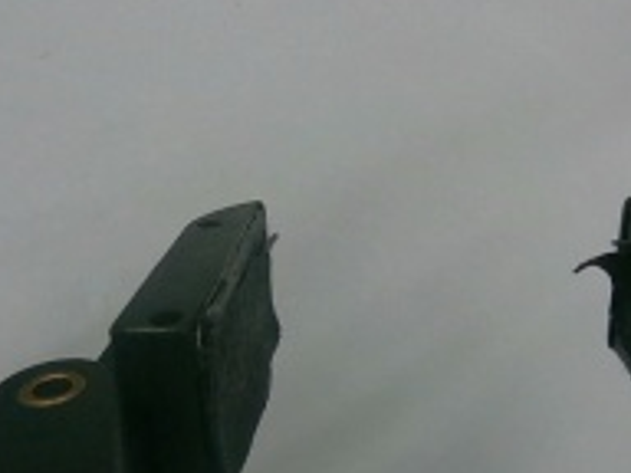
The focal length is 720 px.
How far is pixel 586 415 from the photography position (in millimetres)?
162

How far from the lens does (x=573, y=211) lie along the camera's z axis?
0.186 m

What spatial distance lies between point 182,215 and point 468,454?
9.0 centimetres

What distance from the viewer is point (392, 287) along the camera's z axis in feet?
0.574

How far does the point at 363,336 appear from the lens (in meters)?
0.169

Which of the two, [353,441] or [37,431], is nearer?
[37,431]

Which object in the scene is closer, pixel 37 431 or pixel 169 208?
pixel 37 431

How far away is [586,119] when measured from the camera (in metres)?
0.199

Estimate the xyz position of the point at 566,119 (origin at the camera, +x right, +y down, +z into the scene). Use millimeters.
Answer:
(72, -33, 199)

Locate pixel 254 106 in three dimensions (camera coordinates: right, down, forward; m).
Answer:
(-0.016, -0.035, 0.197)

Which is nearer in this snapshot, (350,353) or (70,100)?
(350,353)

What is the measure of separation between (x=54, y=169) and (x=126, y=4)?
0.056 meters

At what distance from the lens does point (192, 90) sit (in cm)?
19.9

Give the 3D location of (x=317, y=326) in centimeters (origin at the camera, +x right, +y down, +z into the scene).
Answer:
(0.1, 2.2, 17.0)

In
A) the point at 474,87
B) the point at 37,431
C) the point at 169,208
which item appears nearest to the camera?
the point at 37,431

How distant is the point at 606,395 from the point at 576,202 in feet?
0.175

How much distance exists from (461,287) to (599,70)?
85 mm

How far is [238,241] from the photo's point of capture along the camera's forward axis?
0.097 meters

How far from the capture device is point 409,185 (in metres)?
0.188

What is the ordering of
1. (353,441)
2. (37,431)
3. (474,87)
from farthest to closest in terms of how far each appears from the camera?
(474,87) → (353,441) → (37,431)

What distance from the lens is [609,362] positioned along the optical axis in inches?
6.60

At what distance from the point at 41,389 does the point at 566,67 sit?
17.9 cm

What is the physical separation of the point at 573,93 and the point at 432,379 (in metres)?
0.098
